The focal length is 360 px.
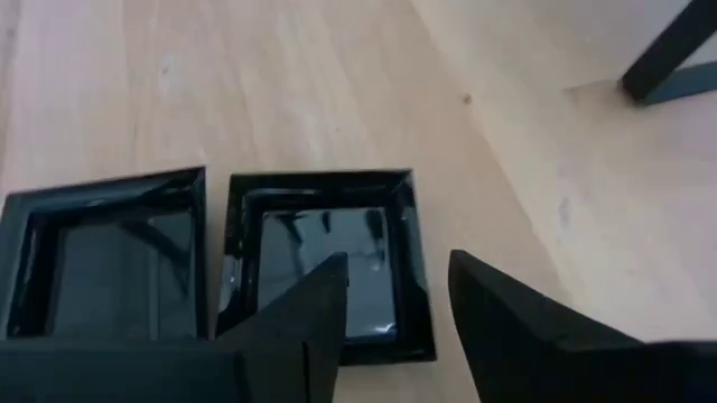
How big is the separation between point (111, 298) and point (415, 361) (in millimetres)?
95

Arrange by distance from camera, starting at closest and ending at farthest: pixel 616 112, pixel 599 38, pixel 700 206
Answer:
pixel 700 206 → pixel 616 112 → pixel 599 38

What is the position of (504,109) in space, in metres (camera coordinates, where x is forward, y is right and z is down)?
(0.163, 0.065, -0.042)

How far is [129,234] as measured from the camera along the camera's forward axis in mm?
121

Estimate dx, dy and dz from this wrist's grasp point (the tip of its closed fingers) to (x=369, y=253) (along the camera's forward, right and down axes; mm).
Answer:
(12, -8, -2)

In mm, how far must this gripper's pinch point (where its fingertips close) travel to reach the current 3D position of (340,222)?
27

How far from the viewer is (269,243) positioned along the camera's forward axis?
0.401 ft

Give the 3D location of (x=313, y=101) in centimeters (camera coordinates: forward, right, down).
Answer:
(16.0, -2.1, -4.5)

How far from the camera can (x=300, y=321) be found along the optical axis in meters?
0.064

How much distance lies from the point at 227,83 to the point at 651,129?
0.627ft

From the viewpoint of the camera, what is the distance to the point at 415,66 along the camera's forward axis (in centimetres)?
17.2

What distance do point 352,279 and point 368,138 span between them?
6.3 centimetres

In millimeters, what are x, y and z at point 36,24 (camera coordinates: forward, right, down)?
(174, -156, -86)

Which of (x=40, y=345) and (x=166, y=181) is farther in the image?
(x=166, y=181)

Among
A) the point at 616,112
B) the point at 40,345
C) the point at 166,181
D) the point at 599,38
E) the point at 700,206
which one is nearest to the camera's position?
the point at 40,345

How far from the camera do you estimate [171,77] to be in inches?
6.40

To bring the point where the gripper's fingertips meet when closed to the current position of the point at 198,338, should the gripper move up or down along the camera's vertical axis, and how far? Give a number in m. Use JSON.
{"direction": "down", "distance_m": 0.022}

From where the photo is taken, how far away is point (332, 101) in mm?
160

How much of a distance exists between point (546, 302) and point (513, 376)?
16mm

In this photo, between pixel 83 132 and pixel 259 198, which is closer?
pixel 259 198

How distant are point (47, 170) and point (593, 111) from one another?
0.230 metres

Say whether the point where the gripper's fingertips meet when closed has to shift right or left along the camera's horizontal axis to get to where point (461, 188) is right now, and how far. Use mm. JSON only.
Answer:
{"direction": "right", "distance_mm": 29}

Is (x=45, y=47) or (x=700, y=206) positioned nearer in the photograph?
(x=700, y=206)

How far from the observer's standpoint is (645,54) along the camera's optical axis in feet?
0.506

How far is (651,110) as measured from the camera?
6.54 inches

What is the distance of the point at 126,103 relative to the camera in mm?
155

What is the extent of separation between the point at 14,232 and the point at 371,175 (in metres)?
0.115
